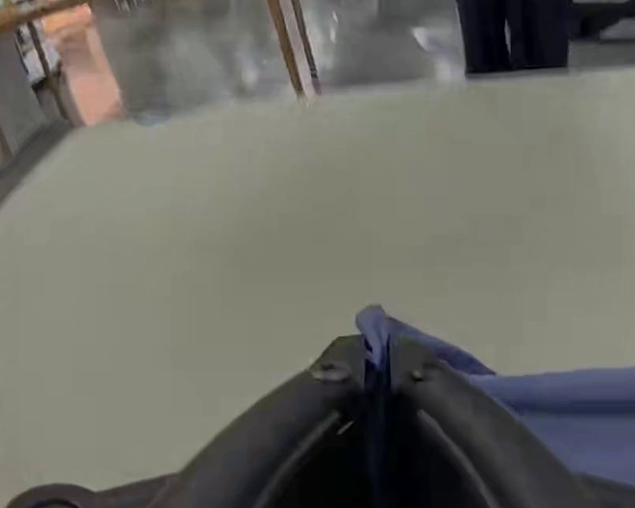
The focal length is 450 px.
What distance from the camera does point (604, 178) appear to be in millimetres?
538

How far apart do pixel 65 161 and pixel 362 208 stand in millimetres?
735

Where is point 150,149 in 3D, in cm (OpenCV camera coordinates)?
(-35.2, -20.2, 88.1)

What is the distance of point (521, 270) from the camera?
0.469 meters

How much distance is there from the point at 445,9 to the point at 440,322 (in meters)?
3.147

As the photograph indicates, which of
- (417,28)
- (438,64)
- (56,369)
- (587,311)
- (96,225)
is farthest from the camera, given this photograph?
(417,28)

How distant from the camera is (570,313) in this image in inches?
16.20

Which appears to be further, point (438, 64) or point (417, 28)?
point (417, 28)

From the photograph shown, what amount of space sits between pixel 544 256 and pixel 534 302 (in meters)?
0.071

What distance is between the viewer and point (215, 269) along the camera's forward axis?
22.88 inches

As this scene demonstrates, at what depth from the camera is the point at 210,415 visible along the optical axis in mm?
427

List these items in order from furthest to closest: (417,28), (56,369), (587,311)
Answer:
(417,28)
(56,369)
(587,311)

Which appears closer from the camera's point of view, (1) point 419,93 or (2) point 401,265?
(2) point 401,265

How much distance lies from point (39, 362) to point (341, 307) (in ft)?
1.288

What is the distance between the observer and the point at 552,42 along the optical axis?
100.1 centimetres

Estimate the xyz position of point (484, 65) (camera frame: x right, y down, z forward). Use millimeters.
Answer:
(483, -535, 1148)

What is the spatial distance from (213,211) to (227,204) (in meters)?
0.026

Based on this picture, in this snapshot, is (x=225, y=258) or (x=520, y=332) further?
(x=225, y=258)

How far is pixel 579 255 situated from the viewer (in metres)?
0.461

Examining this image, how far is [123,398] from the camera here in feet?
1.498

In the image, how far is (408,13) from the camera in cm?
292.3

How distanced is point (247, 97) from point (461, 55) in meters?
1.182

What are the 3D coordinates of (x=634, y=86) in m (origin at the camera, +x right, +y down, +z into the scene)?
(0.642, -0.310, 0.703)
